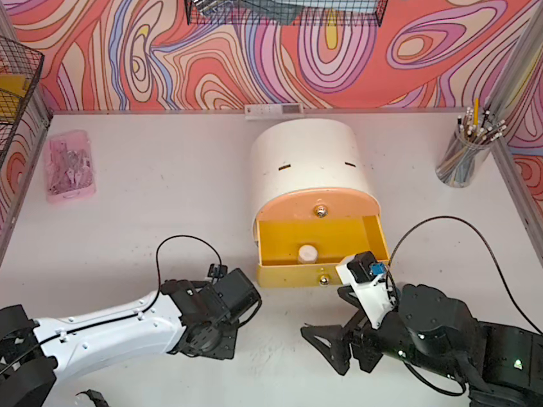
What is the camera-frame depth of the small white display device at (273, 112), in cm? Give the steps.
Real size ≈ 15.6 cm
Edges: (243, 113), (303, 111)
Apparent size = √((303 - 243)² + (113 - 111)²) = 60 px
Focal length ≈ 470 px
Depth = focal length · real size / apparent size = 470 · 15.6 / 60 = 122.2 cm
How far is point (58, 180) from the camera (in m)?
1.075
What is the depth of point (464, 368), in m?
0.515
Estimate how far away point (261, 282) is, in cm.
81.0
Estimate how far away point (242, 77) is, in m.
1.193
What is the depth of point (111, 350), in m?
0.497
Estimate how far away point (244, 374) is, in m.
0.825
